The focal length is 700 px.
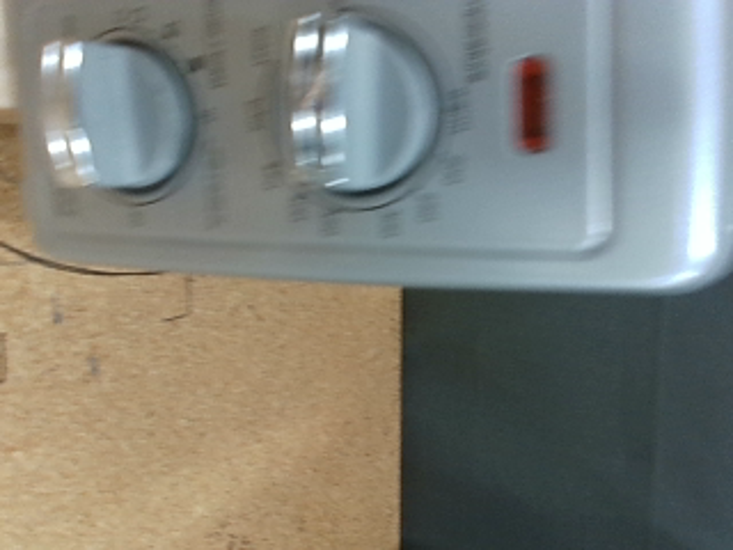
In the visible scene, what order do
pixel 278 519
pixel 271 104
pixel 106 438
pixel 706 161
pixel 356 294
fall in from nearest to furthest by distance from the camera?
pixel 706 161
pixel 271 104
pixel 106 438
pixel 278 519
pixel 356 294

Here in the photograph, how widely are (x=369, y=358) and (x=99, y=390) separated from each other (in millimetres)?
238

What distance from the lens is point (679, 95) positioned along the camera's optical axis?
0.137 meters

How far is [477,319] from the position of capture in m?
0.522

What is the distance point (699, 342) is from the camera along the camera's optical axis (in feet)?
1.444

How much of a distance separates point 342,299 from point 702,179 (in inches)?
13.89

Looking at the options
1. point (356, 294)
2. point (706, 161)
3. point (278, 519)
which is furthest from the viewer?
point (356, 294)

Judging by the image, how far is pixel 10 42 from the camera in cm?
19.5

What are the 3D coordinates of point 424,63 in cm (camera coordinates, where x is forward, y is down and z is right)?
(14.7, -4.4, 1.0)

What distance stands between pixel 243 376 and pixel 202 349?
3.8 cm

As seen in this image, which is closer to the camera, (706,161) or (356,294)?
(706,161)

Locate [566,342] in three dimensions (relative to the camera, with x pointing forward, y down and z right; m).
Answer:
(0.487, 0.049, 0.131)

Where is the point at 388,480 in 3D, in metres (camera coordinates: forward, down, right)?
(0.554, 0.164, 0.009)

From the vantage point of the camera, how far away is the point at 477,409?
529mm

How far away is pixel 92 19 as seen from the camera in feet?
0.587

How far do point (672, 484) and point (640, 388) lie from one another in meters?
0.065

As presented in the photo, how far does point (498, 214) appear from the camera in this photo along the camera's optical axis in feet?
0.484

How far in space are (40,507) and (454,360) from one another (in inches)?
12.53

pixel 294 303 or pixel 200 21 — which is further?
pixel 294 303

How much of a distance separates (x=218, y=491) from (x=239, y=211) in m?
0.258

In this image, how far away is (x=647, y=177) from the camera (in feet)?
0.459

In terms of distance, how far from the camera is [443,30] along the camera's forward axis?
14.6 centimetres
